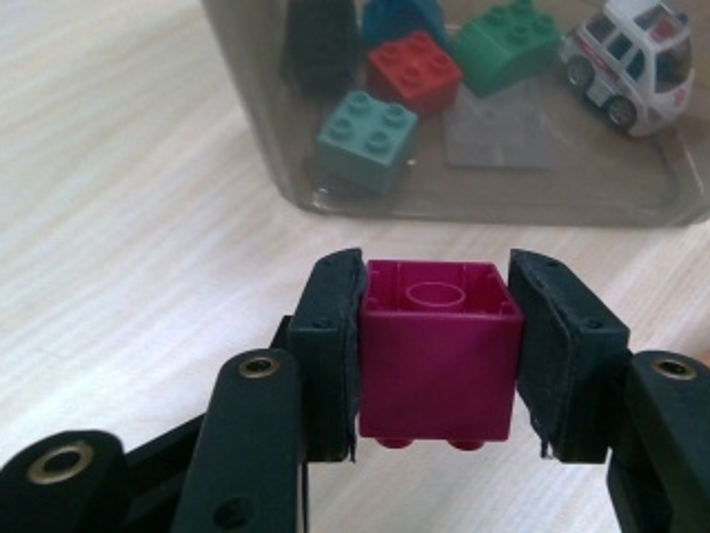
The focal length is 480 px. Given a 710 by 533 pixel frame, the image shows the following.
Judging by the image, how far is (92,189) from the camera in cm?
21.4

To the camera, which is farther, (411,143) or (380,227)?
(380,227)

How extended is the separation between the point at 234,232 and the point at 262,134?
0.053m

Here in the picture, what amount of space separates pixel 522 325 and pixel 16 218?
0.209m

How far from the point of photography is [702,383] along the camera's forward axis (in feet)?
0.204

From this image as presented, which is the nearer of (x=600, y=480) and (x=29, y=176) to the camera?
(x=600, y=480)

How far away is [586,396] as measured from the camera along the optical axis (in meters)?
0.072

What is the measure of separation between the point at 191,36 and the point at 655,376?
27.1 cm

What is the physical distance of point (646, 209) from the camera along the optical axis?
0.188 meters

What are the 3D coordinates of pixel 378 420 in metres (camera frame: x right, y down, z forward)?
(0.005, 0.030, 0.094)

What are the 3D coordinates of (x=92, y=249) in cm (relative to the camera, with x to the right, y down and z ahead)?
(-10.4, -0.7, 20.1)

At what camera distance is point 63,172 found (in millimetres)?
219

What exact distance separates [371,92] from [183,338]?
0.112 meters

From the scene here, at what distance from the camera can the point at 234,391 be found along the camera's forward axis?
67 millimetres

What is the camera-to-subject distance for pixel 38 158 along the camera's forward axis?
0.728ft

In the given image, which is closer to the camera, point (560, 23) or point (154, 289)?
point (560, 23)

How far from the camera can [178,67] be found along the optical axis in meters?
0.249
